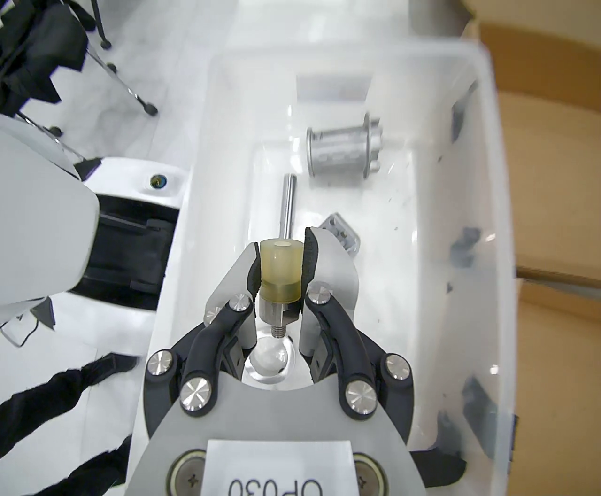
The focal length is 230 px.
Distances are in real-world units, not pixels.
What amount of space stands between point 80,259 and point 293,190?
0.911ft

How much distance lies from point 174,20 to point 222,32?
335mm

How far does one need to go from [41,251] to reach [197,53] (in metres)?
1.378

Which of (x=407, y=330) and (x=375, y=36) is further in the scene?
(x=375, y=36)

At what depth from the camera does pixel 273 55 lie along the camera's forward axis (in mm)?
191

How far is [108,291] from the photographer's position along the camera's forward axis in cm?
57.0

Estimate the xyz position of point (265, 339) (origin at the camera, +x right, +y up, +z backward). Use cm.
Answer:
(-1.5, -9.1, -22.0)

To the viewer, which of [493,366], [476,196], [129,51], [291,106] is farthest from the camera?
[129,51]

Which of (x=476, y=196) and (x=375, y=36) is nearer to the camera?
(x=476, y=196)

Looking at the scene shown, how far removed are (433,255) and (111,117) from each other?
158.4cm

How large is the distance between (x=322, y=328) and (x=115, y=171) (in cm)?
82.8

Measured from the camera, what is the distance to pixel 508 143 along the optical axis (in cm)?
20.9

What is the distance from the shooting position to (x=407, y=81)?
0.598 feet

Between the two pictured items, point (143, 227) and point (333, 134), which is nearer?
point (333, 134)

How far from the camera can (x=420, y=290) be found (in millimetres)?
206

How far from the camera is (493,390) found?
120 mm

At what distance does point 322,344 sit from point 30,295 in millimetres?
331

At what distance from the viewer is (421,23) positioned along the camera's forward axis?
243 mm

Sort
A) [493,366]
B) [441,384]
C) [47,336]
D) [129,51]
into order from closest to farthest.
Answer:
[493,366] → [441,384] → [47,336] → [129,51]

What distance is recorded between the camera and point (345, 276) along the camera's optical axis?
0.100 metres

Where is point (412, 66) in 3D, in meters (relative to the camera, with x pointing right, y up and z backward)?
(0.107, 0.145, -0.169)

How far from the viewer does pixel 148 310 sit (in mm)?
576

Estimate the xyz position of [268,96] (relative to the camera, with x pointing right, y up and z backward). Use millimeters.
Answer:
(-13, 153, -227)
